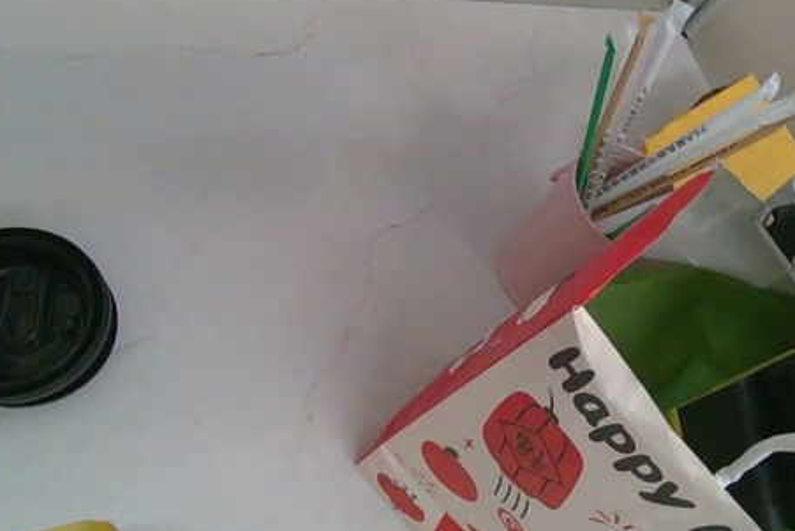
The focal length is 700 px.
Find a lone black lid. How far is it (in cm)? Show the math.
Position in the image: (9, 314)
Edge pixels: (10, 228), (10, 406)
Span in pixels = 406 - 228 = 178 px
True span ≈ 9.1 cm
Depth = focal length × true span / span in pixels = 700 × 9.1 / 178 = 35.8 cm
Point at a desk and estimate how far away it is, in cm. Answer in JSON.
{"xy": [251, 104], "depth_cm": 51.2}
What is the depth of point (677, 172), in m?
0.49
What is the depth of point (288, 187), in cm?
49.7
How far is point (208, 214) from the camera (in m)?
0.46
